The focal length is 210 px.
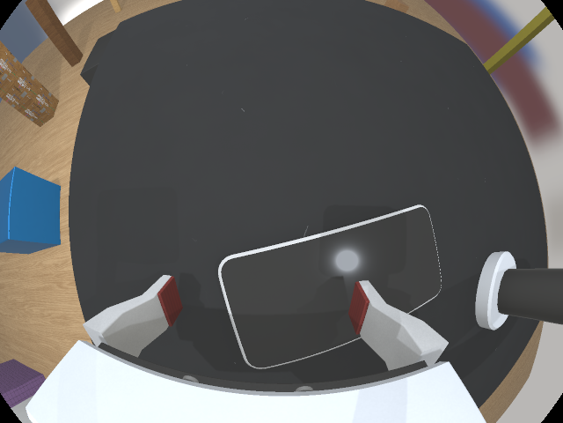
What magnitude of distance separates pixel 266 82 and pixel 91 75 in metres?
1.645

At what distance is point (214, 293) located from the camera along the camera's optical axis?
0.114m

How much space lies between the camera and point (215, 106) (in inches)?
5.34

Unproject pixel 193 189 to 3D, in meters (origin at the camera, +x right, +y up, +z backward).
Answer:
(-0.056, 0.014, -0.124)

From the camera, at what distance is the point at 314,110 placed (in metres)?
0.144

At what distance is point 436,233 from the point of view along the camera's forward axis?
5.48 inches

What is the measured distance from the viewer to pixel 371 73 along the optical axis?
0.162 meters

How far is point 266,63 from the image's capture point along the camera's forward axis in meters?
0.148

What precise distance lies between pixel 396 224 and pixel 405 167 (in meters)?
0.052

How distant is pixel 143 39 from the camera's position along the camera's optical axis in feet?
0.473

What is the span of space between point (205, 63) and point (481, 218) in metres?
0.314

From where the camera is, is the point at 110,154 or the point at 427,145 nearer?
the point at 110,154

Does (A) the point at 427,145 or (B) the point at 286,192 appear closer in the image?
(B) the point at 286,192

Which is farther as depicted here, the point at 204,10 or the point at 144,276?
the point at 204,10

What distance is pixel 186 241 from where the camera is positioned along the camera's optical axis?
4.64 inches

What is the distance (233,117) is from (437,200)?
17.9cm

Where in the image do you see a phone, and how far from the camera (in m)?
[318,281], 0.115 m

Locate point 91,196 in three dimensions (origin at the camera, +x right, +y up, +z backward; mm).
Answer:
(-147, 12, -113)
